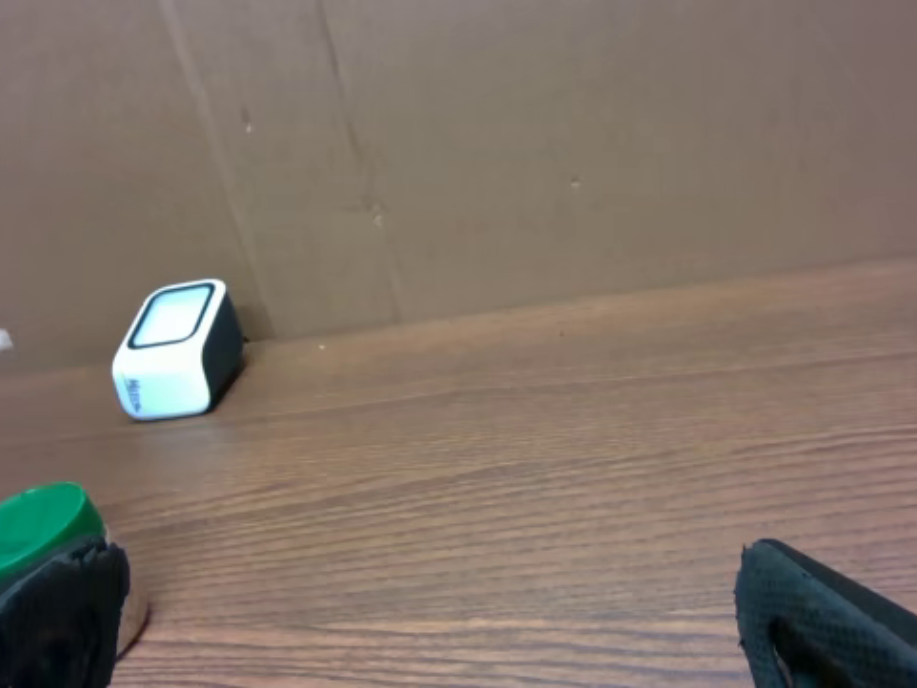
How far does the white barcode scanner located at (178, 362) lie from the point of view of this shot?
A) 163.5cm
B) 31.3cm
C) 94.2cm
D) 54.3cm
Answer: D
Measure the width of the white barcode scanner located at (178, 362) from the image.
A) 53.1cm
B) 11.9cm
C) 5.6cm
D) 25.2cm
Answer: B
